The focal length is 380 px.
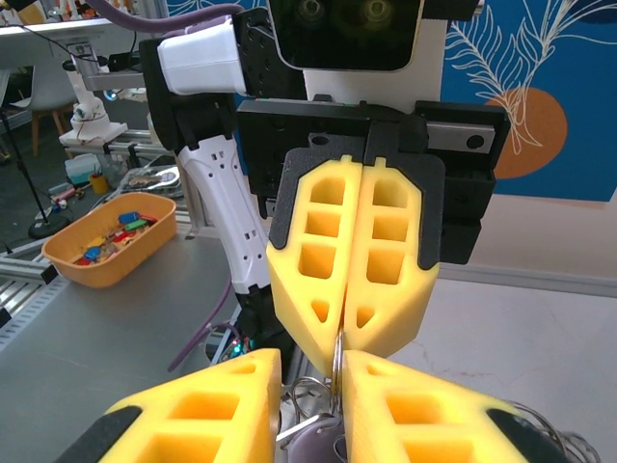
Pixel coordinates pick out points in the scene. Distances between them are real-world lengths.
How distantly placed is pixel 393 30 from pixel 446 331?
57.3 cm

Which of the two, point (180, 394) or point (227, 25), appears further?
point (227, 25)

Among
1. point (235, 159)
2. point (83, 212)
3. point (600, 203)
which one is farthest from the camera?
point (83, 212)

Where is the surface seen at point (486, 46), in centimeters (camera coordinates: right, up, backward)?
(26.7, 27.5, -55.8)

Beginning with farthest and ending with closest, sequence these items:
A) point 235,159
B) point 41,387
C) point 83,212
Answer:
1. point 83,212
2. point 41,387
3. point 235,159

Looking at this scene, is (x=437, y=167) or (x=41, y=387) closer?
(x=437, y=167)

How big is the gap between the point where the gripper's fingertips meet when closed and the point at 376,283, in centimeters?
2.9

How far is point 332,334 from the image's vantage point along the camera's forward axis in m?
0.10

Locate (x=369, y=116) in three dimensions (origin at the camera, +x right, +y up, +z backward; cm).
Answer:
(2.3, 4.2, -13.7)

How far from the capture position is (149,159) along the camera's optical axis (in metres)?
1.19

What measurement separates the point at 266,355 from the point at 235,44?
0.26m

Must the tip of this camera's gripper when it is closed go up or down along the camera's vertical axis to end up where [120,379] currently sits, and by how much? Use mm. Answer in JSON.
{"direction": "down", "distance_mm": 180}

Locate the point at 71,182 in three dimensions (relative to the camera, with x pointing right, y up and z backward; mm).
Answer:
(-1693, 351, -2710)

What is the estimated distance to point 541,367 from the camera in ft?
1.77

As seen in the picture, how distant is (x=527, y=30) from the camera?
537 mm

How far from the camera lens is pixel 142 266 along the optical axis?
74.5 centimetres

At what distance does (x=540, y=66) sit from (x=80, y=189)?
2873 millimetres

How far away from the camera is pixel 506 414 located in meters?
0.06

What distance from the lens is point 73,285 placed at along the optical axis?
704mm

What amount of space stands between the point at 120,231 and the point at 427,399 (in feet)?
2.84

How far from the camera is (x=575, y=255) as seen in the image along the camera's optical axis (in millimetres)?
736

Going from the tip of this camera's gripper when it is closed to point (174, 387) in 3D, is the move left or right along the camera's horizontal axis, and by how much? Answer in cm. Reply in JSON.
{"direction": "left", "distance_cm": 2.6}

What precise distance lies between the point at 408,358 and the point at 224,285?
0.34 meters

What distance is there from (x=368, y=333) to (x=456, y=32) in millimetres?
592

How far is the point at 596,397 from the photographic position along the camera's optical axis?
1.645 ft

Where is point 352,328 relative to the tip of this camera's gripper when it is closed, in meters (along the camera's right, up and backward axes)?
(0.011, 0.008, -0.007)

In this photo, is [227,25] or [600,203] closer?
[227,25]
